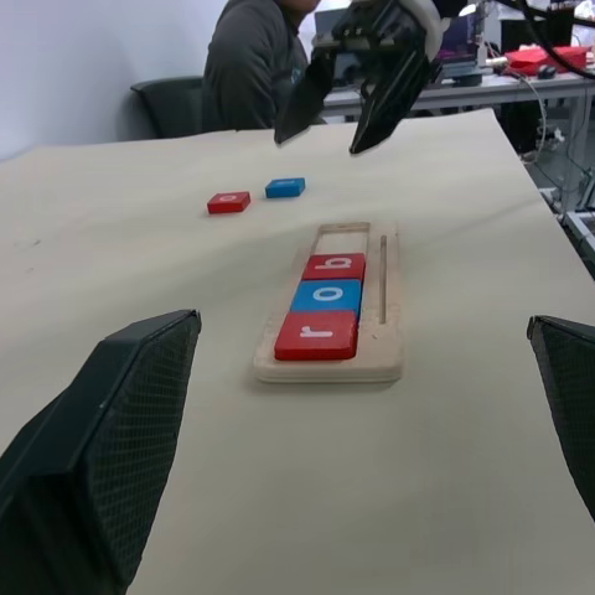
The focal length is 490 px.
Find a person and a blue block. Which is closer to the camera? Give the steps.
Person: at (251, 63), depth ≈ 98.3 cm
Blue block: at (284, 186), depth ≈ 43.2 cm
Depths: 43.2 < 98.3
Answer: blue block
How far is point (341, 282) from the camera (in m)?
0.26
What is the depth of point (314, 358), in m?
0.21
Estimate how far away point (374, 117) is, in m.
0.31
